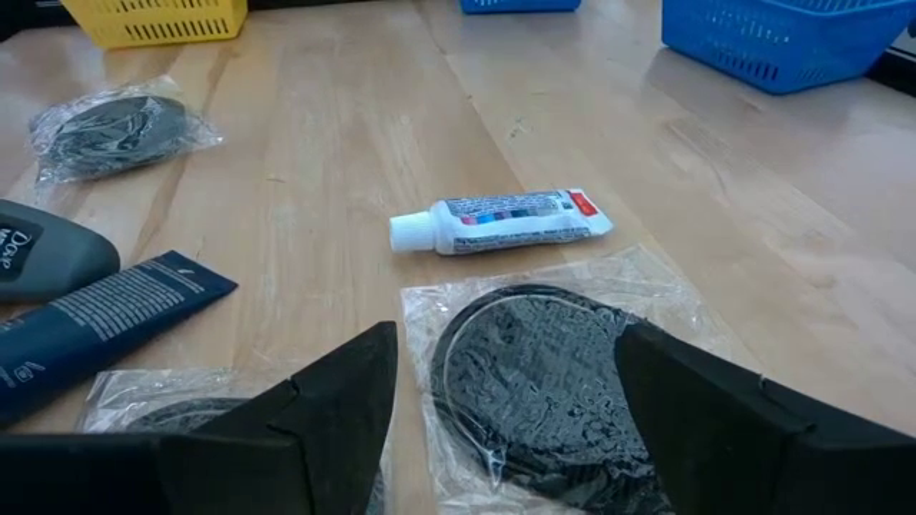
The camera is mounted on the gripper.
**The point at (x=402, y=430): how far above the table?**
approximately 0 millimetres

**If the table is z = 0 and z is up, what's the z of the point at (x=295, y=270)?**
approximately 0 millimetres

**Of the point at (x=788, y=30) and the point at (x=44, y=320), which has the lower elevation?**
the point at (x=44, y=320)

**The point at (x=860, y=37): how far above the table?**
approximately 39 millimetres

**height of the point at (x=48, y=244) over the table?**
approximately 23 millimetres

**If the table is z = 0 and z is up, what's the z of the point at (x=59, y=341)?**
approximately 19 millimetres

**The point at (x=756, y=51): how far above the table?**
approximately 27 millimetres

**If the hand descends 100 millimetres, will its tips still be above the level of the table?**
no

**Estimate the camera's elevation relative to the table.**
approximately 144 millimetres

